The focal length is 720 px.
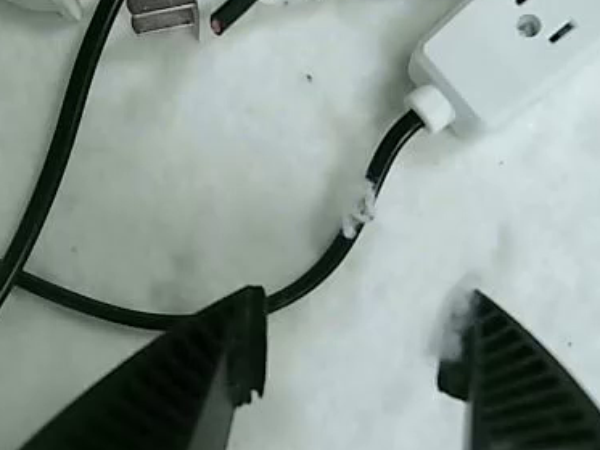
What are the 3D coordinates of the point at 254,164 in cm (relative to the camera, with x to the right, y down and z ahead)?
(-1.1, -1.5, 18.5)

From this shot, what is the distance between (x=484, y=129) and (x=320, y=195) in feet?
0.14

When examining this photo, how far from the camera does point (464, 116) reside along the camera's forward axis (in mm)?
173

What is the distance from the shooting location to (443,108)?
17.3 centimetres

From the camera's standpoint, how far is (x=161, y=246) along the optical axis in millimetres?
181

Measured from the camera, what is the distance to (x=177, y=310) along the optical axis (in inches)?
6.98

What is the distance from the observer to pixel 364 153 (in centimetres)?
18.5

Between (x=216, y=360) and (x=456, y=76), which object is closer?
(x=216, y=360)

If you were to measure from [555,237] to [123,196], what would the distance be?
0.358 feet

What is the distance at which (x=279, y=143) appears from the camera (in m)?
0.19

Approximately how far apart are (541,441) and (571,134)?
11.1 cm

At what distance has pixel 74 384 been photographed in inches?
6.85

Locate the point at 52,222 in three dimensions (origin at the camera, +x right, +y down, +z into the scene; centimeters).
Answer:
(-6.2, -0.1, 18.2)

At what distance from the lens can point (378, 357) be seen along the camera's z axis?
0.17 meters

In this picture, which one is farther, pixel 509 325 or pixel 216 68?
pixel 216 68

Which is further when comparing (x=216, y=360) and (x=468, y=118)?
(x=468, y=118)

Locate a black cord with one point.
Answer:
(330, 261)
